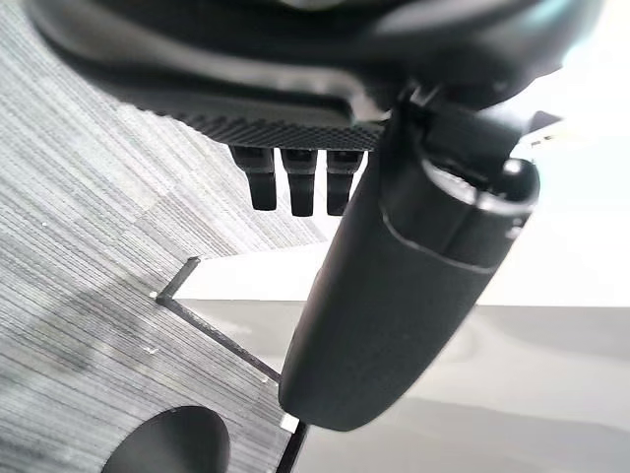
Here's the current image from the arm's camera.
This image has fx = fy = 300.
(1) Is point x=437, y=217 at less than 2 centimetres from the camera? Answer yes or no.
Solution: no
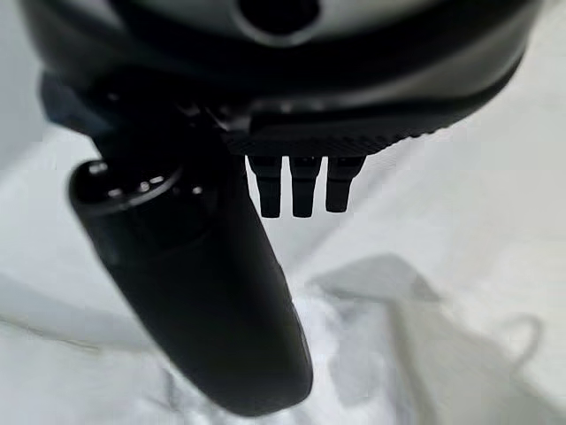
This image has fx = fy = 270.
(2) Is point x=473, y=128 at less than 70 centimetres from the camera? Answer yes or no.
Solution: yes
